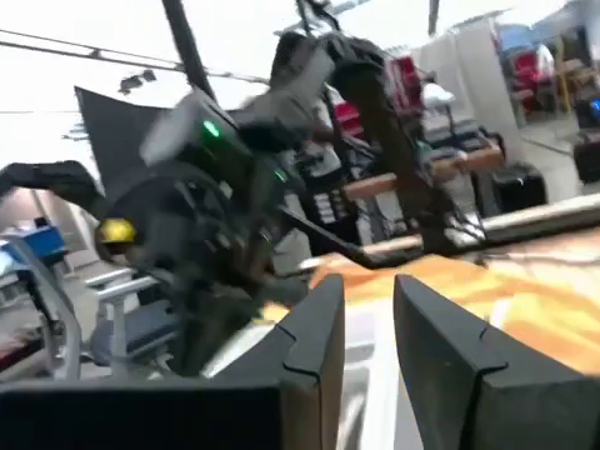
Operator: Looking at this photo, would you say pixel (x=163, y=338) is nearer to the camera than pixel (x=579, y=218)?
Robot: No.
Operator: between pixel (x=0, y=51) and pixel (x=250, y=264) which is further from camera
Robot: Pixel (x=0, y=51).
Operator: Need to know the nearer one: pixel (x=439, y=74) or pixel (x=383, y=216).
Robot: Pixel (x=383, y=216).
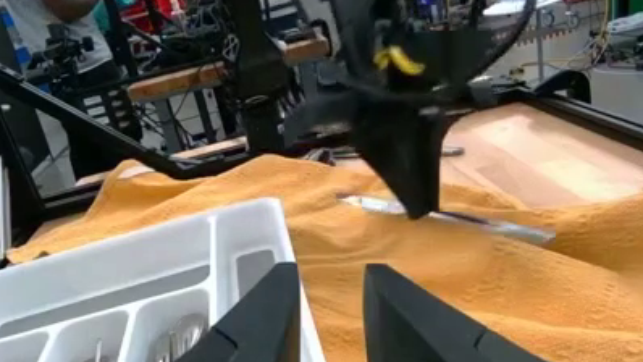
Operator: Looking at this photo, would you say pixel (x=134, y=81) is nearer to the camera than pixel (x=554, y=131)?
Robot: No.
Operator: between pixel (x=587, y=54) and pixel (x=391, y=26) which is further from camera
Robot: Pixel (x=587, y=54).
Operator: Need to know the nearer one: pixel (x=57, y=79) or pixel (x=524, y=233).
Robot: Pixel (x=524, y=233).
